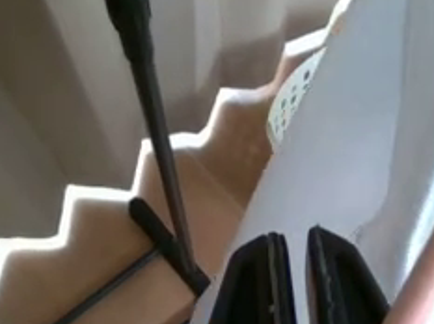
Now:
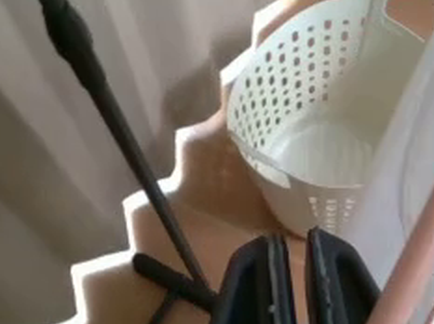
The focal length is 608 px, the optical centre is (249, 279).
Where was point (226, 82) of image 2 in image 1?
[289, 55]
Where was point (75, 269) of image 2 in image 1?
[71, 189]
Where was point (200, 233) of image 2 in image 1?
[205, 201]
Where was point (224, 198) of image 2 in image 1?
[242, 173]
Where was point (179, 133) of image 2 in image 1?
[223, 92]
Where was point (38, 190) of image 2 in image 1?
[57, 109]
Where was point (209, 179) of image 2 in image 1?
[235, 149]
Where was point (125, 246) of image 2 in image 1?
[127, 187]
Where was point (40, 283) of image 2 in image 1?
[32, 197]
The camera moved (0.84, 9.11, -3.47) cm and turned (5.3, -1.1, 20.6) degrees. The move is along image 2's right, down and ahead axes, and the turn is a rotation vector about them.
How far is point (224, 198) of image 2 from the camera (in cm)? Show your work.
Same point in image 1: (242, 173)
Lens distortion: small
With the camera's turn undone = (242, 173) rotated by (-5.3, 1.1, -20.6) degrees = (227, 236)
Disparity in y = 236 − 198 = 38 px
Pixels from centre = 236 − 279 = -43 px
Depth = (focal length × move down − pixels from centre × move ahead) ÷ disparity = (608 × 9.11 − (-43) × (-3.47)) ÷ 38 = (5538.88 − 149.21) ÷ 38 = 5389.67 ÷ 38 = 141.8 cm
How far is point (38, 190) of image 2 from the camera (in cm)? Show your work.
Same point in image 1: (57, 109)
Lens distortion: small
With the camera's turn undone = (57, 109) rotated by (-5.3, 1.1, -20.6) degrees = (36, 242)
Disparity in y = 242 − 190 = 52 px
Pixels from centre = 242 − 279 = -37 px
Depth = (focal length × move down − pixels from centre × move ahead) ÷ disparity = (608 × 9.11 − (-37) × (-3.47)) ÷ 52 = (5538.88 − 128.39) ÷ 52 = 5410.49 ÷ 52 = 104.0 cm
